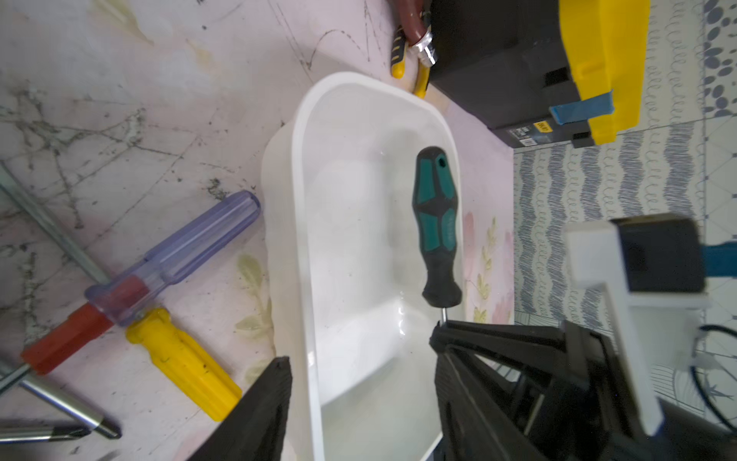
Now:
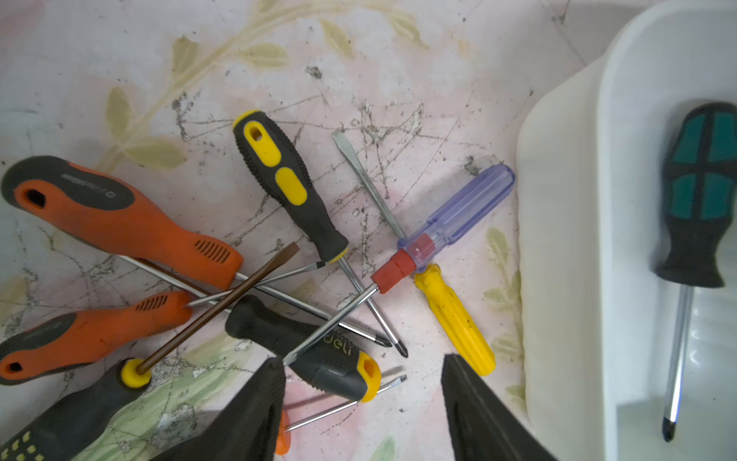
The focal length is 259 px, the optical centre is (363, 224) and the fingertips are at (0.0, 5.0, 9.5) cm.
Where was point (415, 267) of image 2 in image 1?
[111, 323]
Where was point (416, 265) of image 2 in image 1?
[112, 320]
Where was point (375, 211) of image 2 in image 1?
[51, 247]
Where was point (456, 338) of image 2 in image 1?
[190, 390]
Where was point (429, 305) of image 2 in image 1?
[152, 360]
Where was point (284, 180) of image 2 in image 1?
out of view
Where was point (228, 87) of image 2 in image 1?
out of view
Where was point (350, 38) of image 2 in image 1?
out of view
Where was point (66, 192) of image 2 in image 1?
out of view
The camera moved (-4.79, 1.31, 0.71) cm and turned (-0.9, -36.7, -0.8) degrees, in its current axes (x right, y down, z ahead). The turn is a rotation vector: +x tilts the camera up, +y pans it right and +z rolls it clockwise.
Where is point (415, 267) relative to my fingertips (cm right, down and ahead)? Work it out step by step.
Match in image 1: (111, 323)
Lens distortion: small
Corrected for the turn = (111, 323) rotated by (0.9, 36.7, 0.8) degrees = (328, 290)
Disparity in x = 328 - 415 = -87 px
Pixels from centre = 328 - 363 = -35 px
Depth = (focal length · move right - pixels from centre · move ahead) / disparity = (259 · (-4.79) - (-35) · 0.71) / (-87) = (-1240.61 - (-24.85)) / (-87) = -1215.76 / (-87) = 14.0 cm
Right of the camera = (x - centre x) · depth / focal length = (415 - 363) · 14.0 / 259 = 2.8 cm
Down from the camera = (y - centre y) · depth / focal length = (267 - 224) · 14.0 / 259 = 2.3 cm
From the fingertips = (right, down, depth) - fingertips = (2.8, 2.3, 14.0) - (0.0, 5.0, 9.5) = (2.8, -2.7, 4.5) cm
Between the fingers? no
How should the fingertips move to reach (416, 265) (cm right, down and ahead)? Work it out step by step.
Match in image 1: (112, 320)
Lens distortion: small
Corrected for the turn = (112, 320) rotated by (0.9, 36.7, 0.8) degrees = (329, 288)
Disparity in x = 329 - 416 = -87 px
Pixels from centre = 329 - 363 = -34 px
Depth = (focal length · move right - pixels from centre · move ahead) / disparity = (259 · (-4.79) - (-34) · 0.71) / (-87) = (-1240.61 - (-24.14)) / (-87) = -1216.47 / (-87) = 14.0 cm
Right of the camera = (x - centre x) · depth / focal length = (416 - 363) · 14.0 / 259 = 2.9 cm
Down from the camera = (y - centre y) · depth / focal length = (265 - 224) · 14.0 / 259 = 2.2 cm
From the fingertips = (right, down, depth) - fingertips = (2.9, 2.2, 14.0) - (0.0, 5.0, 9.5) = (2.9, -2.8, 4.5) cm
Between the fingers? no
